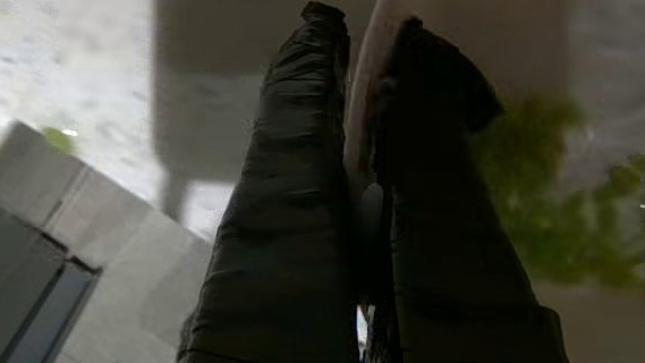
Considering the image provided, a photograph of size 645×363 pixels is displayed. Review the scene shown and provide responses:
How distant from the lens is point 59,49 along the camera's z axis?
5.84 inches

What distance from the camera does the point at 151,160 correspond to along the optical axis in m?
0.160

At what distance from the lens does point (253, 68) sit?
148mm

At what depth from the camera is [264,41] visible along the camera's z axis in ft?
0.477

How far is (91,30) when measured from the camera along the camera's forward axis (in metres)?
0.146

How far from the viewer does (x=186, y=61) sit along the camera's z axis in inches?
5.87

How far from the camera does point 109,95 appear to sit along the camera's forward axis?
0.504 feet

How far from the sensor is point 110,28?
0.146 metres

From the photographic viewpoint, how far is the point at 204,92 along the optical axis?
0.499 ft
